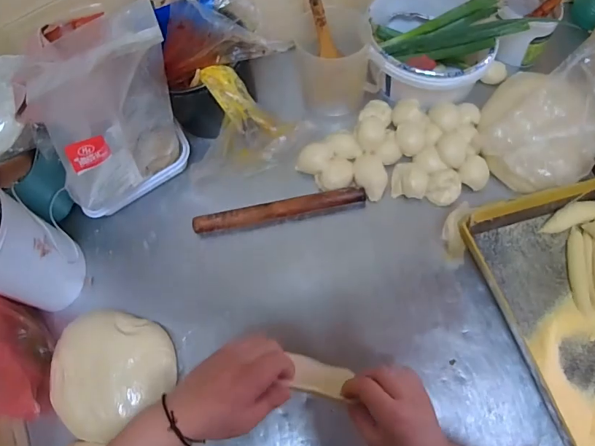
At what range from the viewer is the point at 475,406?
0.524 meters

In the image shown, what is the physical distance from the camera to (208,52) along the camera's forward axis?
1.775 feet

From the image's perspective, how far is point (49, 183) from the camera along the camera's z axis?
59.1cm

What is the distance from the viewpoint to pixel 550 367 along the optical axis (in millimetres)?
504

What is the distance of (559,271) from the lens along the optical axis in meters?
0.560

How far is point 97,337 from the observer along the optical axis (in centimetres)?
54.1

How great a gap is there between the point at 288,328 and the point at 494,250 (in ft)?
0.995

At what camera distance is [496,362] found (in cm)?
53.6

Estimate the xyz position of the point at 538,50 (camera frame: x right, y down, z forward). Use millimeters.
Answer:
(413, -290, 646)

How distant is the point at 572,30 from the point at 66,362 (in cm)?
107.7

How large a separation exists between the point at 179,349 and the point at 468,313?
0.392 meters

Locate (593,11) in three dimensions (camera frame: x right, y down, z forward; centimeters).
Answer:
(60.1, -42.0, 68.8)

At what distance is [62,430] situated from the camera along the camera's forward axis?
537mm

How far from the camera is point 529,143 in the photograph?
1.768ft

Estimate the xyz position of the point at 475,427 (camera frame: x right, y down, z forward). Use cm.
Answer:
(22.7, 27.5, 51.3)
